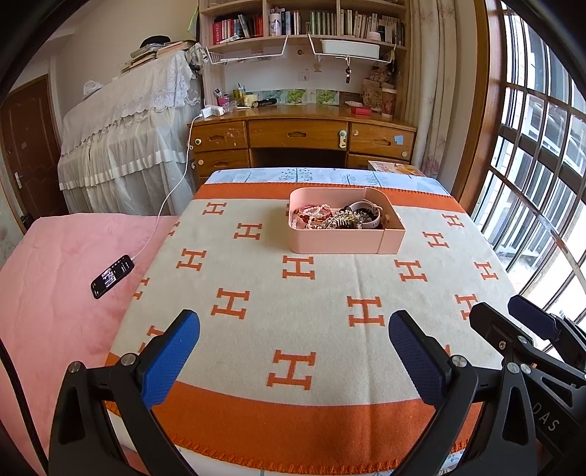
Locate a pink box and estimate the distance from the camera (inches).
x=337, y=243, 13 in
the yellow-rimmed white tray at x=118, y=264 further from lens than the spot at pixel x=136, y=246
yellow-rimmed white tray not found
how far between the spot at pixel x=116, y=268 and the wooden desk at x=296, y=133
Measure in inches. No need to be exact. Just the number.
37
